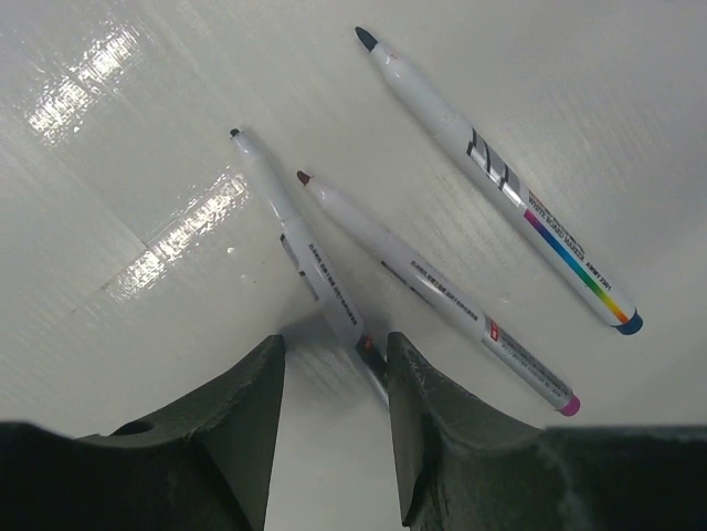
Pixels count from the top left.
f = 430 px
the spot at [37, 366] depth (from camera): 6 inches
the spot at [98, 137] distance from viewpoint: 5 inches
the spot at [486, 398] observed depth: 6 inches
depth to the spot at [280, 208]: 5 inches
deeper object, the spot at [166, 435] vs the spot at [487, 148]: the spot at [487, 148]
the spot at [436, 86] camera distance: 5 inches
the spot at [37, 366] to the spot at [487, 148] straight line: 6 inches
